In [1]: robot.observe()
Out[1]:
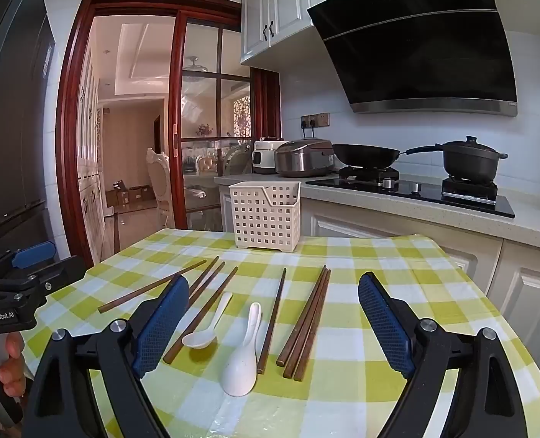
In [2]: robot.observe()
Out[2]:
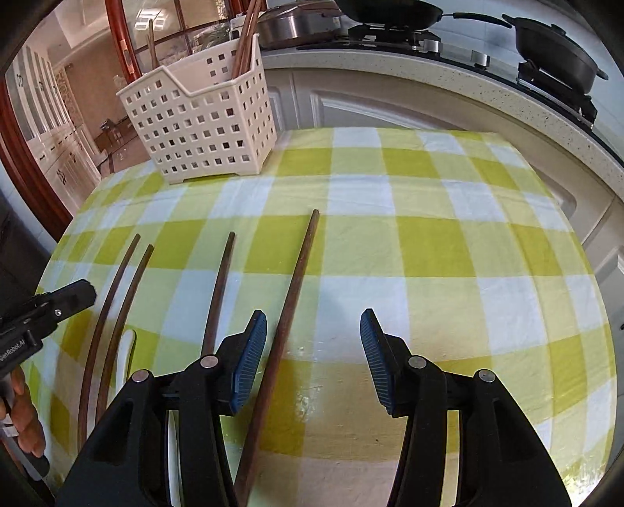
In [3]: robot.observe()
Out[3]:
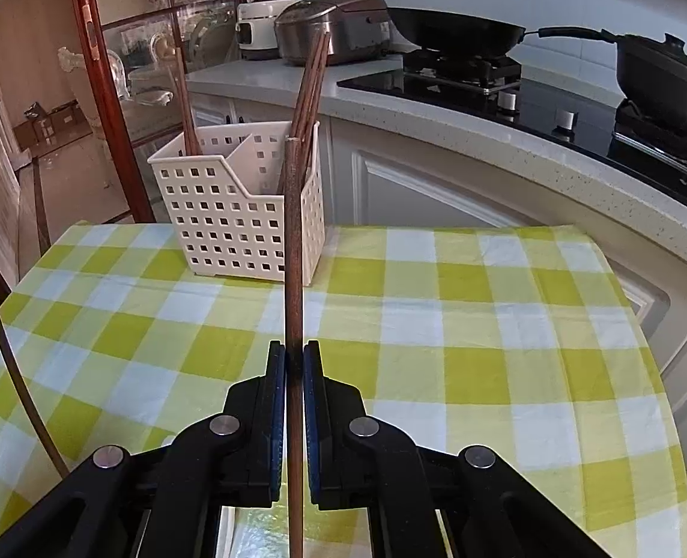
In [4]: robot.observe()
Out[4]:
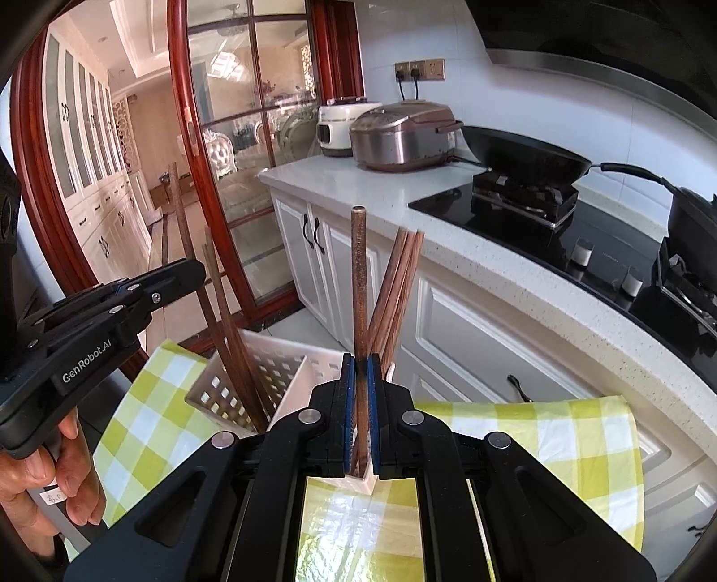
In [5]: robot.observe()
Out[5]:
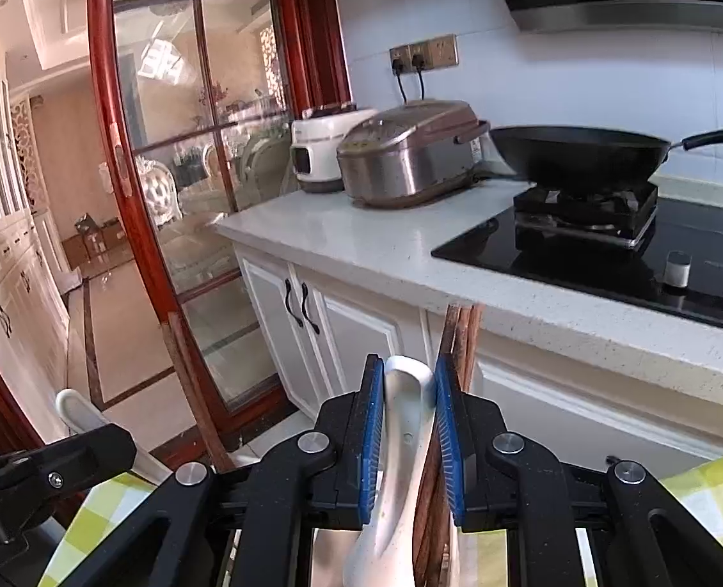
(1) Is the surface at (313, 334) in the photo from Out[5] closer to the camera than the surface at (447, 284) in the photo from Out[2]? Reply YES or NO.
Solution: NO
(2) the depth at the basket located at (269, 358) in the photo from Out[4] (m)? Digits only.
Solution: 0.23
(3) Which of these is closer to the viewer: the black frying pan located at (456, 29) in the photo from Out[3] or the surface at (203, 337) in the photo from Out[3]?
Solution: surface at (203, 337) in the photo from Out[3]
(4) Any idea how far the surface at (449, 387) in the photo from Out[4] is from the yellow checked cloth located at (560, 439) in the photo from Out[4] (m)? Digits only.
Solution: 0.40
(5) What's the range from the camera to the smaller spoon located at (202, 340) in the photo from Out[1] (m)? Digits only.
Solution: 0.24
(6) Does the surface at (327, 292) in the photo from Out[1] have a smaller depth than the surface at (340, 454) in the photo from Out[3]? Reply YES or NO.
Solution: NO
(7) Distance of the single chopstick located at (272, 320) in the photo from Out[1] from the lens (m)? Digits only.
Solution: 0.30
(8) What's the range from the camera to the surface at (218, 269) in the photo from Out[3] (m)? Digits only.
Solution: 0.38
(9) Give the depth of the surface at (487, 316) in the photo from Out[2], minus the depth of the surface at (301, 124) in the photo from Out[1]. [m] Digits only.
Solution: -1.49
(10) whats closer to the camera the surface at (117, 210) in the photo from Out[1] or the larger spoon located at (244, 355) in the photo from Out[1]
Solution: larger spoon located at (244, 355) in the photo from Out[1]
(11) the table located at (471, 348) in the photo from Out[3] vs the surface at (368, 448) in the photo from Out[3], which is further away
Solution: table located at (471, 348) in the photo from Out[3]
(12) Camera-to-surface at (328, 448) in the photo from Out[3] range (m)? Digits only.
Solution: 0.08
